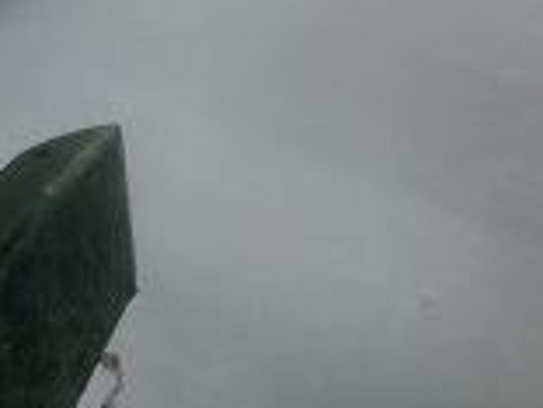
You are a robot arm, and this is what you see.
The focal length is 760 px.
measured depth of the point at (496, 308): 0.136 meters
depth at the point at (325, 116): 0.150 meters
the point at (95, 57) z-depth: 0.168 meters
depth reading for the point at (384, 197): 0.144 meters
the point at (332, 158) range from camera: 0.149 meters
